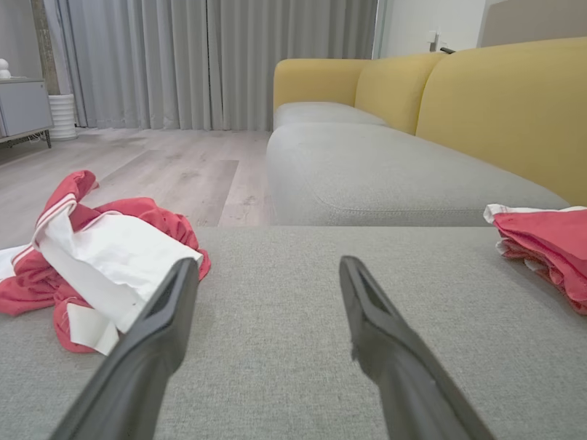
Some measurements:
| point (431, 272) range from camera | 35.1 centimetres |
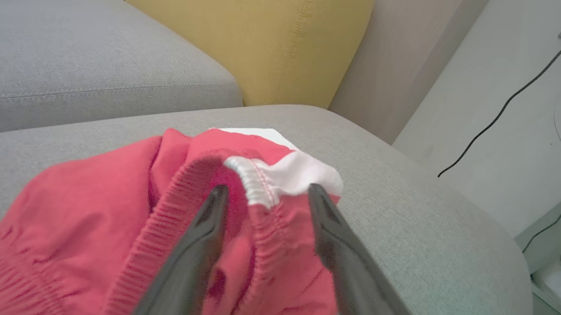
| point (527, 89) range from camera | 74.0 centimetres |
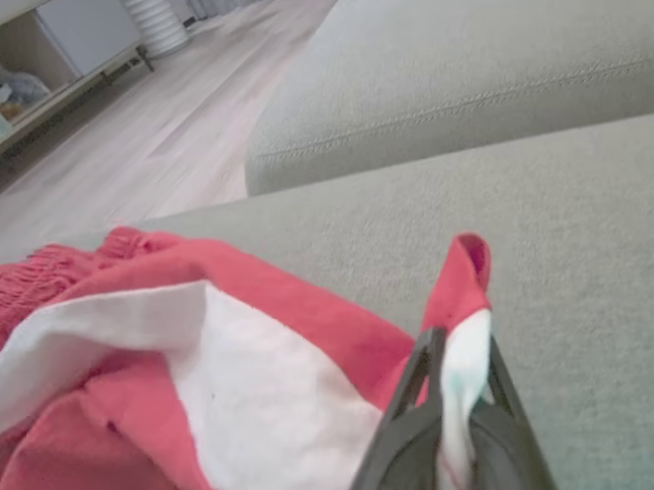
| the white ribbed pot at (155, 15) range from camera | 323.6 centimetres |
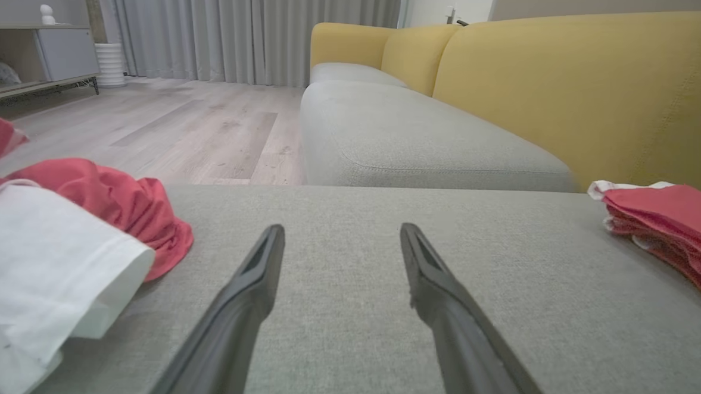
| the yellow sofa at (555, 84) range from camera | 78.6 centimetres |
